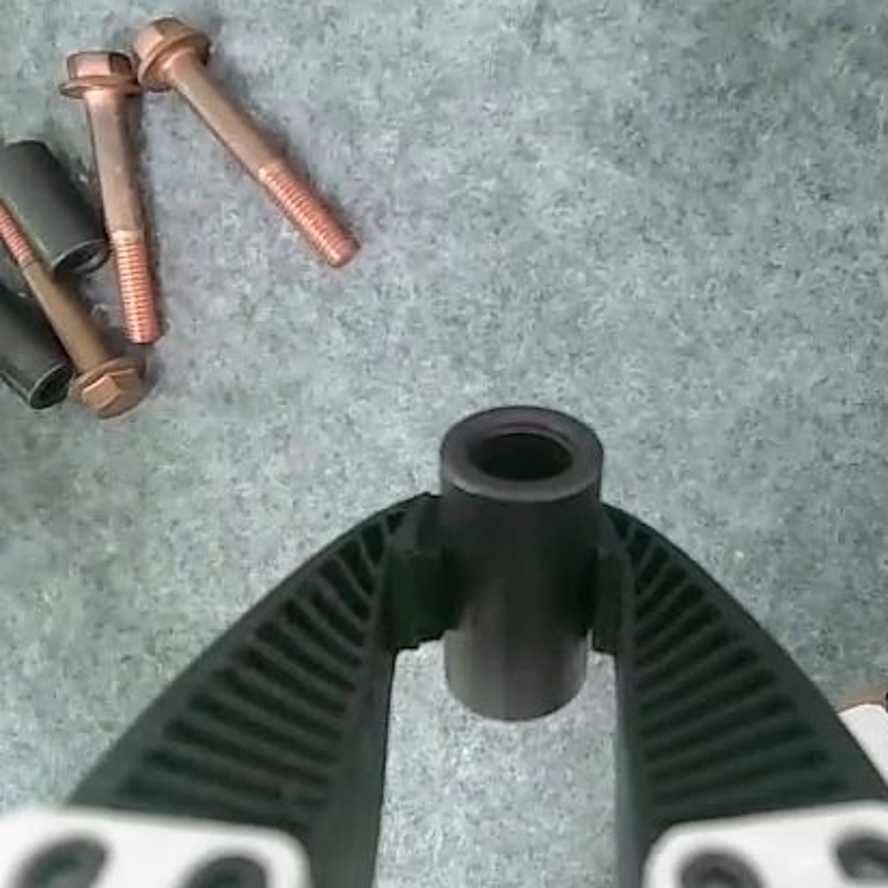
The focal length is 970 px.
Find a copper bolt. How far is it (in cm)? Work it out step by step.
Location: (171, 48)
Edges: (142, 29), (357, 244)
Size in the image = sqrt((357 - 142)^2 + (244 - 29)^2) = 304 px
True size: about 7.3 cm
Depth = focal length * true size / size in the image = 970 * 7.3 / 304 = 23.3 cm
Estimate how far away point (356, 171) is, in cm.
25.0
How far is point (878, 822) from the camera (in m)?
0.077
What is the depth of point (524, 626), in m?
0.119
